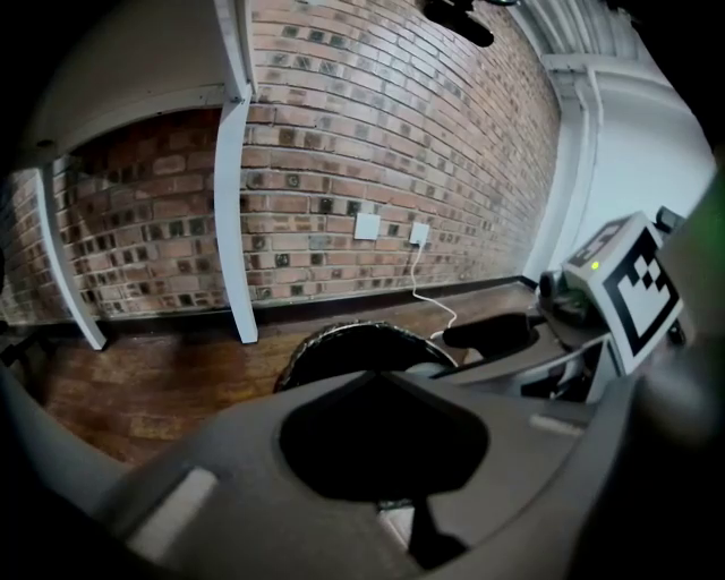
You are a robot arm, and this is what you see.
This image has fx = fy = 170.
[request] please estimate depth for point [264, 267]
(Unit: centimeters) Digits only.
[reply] 47.3
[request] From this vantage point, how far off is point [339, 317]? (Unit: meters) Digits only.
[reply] 0.671
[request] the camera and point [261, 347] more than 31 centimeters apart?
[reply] yes
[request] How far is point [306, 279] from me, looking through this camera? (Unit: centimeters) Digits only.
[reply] 55.3
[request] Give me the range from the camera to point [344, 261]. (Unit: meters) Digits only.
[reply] 0.586
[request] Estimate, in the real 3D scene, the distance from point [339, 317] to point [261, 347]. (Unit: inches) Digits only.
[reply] 12.0
